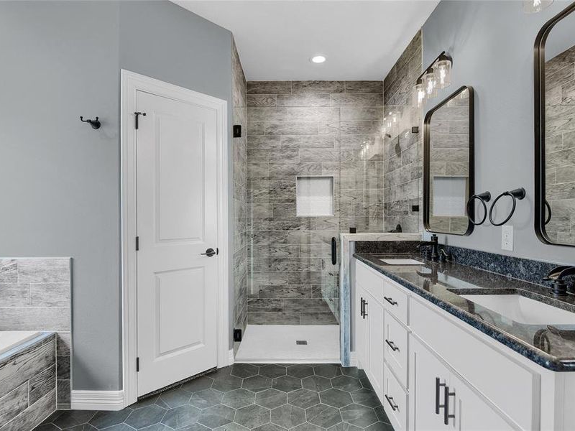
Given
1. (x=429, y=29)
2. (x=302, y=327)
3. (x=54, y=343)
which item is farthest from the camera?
(x=302, y=327)

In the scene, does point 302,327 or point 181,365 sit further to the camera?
point 302,327

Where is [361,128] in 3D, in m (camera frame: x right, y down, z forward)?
(0.78, -0.92, 3.31)

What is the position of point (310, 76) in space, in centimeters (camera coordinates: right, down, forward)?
(25, -155, 344)

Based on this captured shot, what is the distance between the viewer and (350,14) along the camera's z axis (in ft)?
8.02

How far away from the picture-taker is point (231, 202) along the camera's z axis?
2.61 metres

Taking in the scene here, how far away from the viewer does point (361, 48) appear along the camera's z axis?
2917mm

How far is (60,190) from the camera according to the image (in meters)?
1.97

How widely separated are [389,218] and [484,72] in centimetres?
163

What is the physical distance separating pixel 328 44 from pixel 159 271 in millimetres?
2455

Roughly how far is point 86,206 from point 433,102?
8.47ft

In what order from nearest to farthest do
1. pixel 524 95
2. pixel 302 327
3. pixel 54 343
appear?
pixel 524 95 → pixel 54 343 → pixel 302 327

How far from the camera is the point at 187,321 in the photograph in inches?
91.6

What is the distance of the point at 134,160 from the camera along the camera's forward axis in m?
2.05

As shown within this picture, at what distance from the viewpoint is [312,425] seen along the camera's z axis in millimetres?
1847

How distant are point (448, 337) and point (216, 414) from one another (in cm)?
154

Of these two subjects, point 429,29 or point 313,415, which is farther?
point 429,29

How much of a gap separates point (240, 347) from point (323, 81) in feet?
9.72

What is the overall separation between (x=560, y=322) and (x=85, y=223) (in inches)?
96.3

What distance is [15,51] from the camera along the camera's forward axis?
6.39ft

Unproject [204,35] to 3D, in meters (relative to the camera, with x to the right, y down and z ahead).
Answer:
(-0.67, -1.44, 2.44)

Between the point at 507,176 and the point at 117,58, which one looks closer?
the point at 507,176

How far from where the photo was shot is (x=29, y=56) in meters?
1.95
